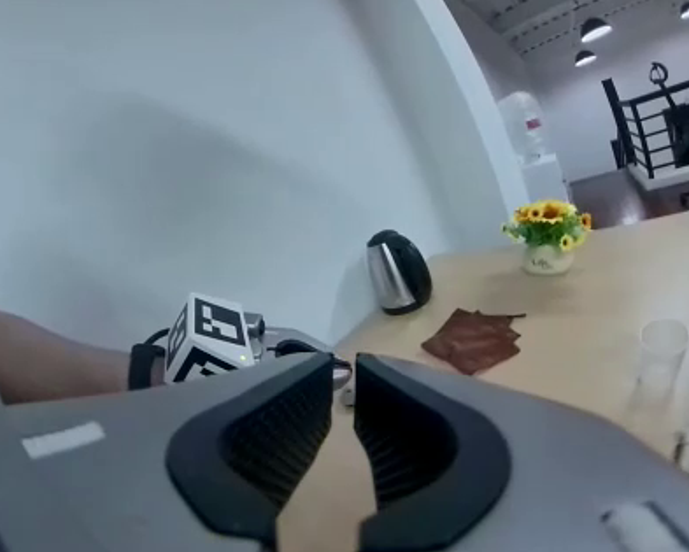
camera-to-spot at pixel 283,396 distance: 0.08 m
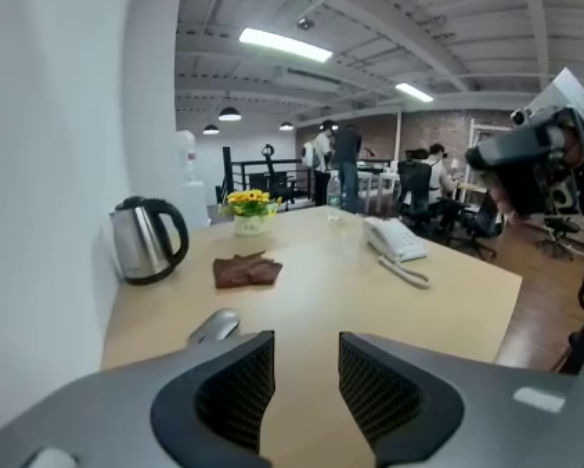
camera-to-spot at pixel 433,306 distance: 0.39 m
